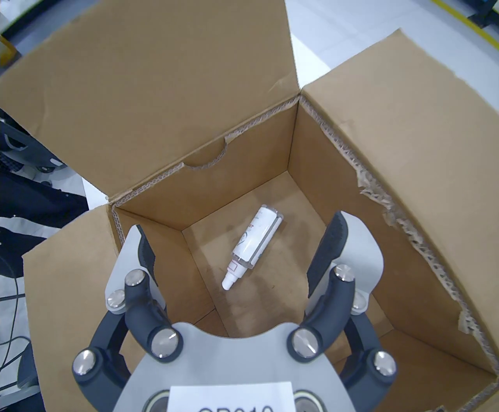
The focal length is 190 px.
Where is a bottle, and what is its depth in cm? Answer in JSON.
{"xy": [254, 242], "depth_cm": 27.0}
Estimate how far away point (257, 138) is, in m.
0.209
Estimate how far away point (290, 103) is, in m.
0.191
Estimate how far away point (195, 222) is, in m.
0.328
